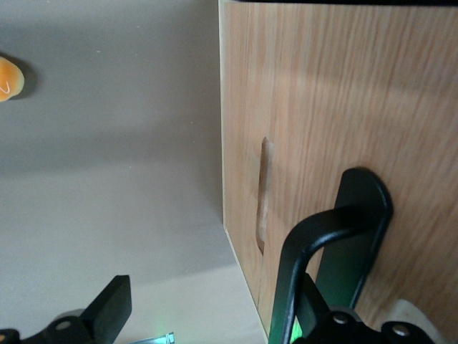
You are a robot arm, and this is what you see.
How far left or right should I steer the arm to line up with the top drawer @ [401, 122] in centimeters? Answer in JSON. Count right as positive. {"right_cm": 7.2}
Does the robot need to move its hand up or down, as its camera sees things, to point at the top drawer @ [401, 122]? Answer in JSON. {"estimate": "up"}
What's the z-distance of the top drawer @ [401, 122] from the camera in centimeters? Answer in JSON. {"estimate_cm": 9.7}
